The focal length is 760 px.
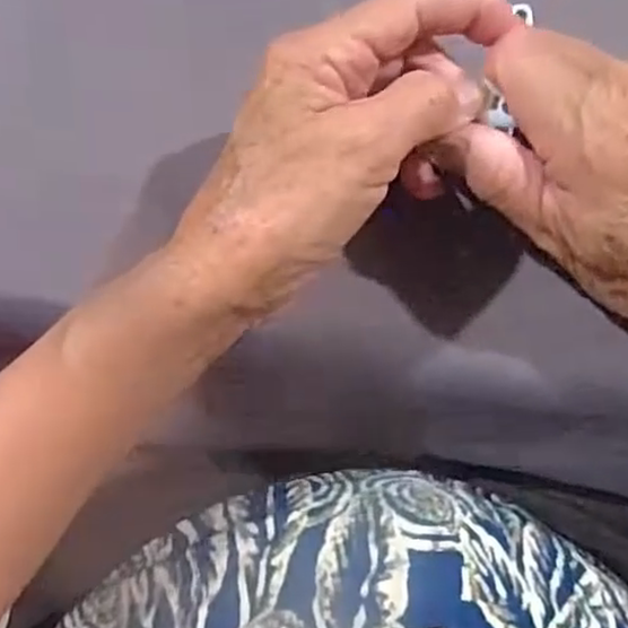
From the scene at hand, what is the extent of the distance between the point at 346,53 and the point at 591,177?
0.275 ft

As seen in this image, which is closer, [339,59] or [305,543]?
[339,59]

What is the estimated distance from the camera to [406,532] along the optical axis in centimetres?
31.0

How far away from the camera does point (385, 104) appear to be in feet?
0.718

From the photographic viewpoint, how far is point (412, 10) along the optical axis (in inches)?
9.34

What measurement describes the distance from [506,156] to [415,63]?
0.046m

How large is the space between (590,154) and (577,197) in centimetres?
1.4

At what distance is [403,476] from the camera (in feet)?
1.176

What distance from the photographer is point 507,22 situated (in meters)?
0.249

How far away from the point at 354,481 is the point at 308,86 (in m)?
0.194

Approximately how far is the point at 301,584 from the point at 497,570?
0.245ft

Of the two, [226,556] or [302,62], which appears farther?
[226,556]

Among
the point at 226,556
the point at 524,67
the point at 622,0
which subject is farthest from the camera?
the point at 622,0

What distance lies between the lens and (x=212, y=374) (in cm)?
34.2

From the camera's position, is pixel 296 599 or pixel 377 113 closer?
pixel 377 113

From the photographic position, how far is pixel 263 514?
13.37 inches

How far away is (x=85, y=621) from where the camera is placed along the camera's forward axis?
1.078ft

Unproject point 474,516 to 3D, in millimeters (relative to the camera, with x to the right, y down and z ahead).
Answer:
(66, 83, 326)

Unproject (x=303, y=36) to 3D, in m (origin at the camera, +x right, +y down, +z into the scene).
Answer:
(-0.003, -0.088, 0.236)

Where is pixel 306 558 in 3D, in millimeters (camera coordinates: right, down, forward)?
(-3, 95, 305)

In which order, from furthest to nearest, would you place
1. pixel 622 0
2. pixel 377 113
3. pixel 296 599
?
1. pixel 622 0
2. pixel 296 599
3. pixel 377 113

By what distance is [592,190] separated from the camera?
0.773 feet

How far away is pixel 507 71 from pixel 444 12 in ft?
0.092
